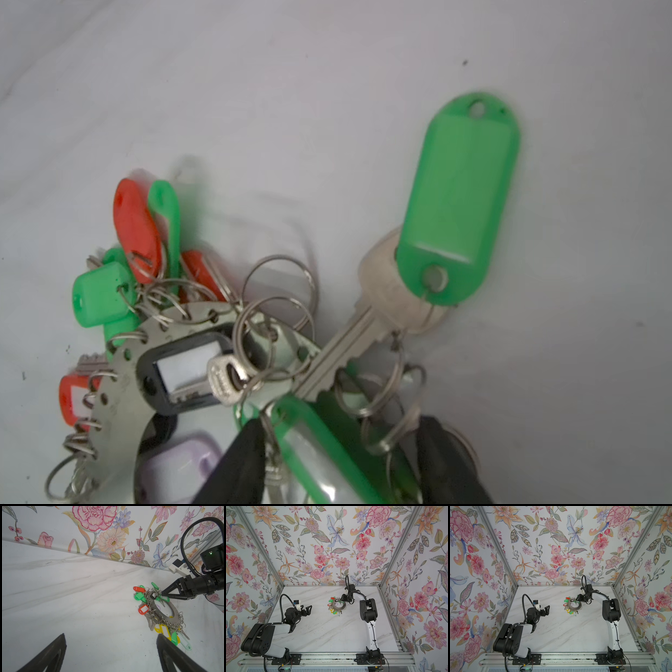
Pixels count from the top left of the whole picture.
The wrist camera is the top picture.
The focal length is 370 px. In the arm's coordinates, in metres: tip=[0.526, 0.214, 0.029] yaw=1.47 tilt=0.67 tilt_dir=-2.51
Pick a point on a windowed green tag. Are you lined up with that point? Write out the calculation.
Windowed green tag: at (338, 483)
Going straight down, the gripper lands at: (333, 443)
Error right in the picture ~ 0.007 m
Error up in the picture ~ -0.002 m
Picture right, in the arm's axes = (cos(yaw), sin(yaw)) = (cos(1.47), sin(1.47)) = (0.101, 0.995)
Picture up, in the arm's axes = (-sin(yaw), cos(yaw)) = (-0.995, 0.101)
Move = error right * picture right + error up * picture up = 0.007 * (0.101, 0.995) + (-0.002) * (-0.995, 0.101) = (0.003, 0.007) m
New position = tip + move = (0.526, 0.214) + (0.003, 0.007) = (0.529, 0.221) m
Length of the move = sqrt(0.003**2 + 0.007**2) = 0.008 m
Lined up (within 0.02 m)? 0.008 < 0.02, so yes
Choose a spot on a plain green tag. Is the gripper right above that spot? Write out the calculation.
Plain green tag: at (456, 192)
Going straight down, the gripper lands at: (333, 443)
Error right in the picture ~ 0.031 m
Error up in the picture ~ 0.059 m
Picture right, in the arm's axes = (cos(yaw), sin(yaw)) = (cos(1.47), sin(1.47)) = (0.101, 0.995)
Picture up, in the arm's axes = (-sin(yaw), cos(yaw)) = (-0.995, 0.101)
Move = error right * picture right + error up * picture up = 0.031 * (0.101, 0.995) + 0.059 * (-0.995, 0.101) = (-0.056, 0.037) m
New position = tip + move = (0.526, 0.214) + (-0.056, 0.037) = (0.470, 0.251) m
Length of the move = sqrt((-0.056)**2 + 0.037**2) = 0.067 m
Lined up (within 0.02 m)? 0.067 >= 0.02, so no
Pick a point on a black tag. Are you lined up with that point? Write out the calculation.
Black tag: at (186, 373)
Going straight down, the gripper lands at: (333, 443)
Error right in the picture ~ -0.054 m
Error up in the picture ~ 0.009 m
Picture right, in the arm's axes = (cos(yaw), sin(yaw)) = (cos(1.47), sin(1.47)) = (0.101, 0.995)
Picture up, in the arm's axes = (-sin(yaw), cos(yaw)) = (-0.995, 0.101)
Move = error right * picture right + error up * picture up = -0.054 * (0.101, 0.995) + 0.009 * (-0.995, 0.101) = (-0.014, -0.053) m
New position = tip + move = (0.526, 0.214) + (-0.014, -0.053) = (0.512, 0.161) m
Length of the move = sqrt((-0.014)**2 + (-0.053)**2) = 0.055 m
Lined up (within 0.02 m)? 0.055 >= 0.02, so no
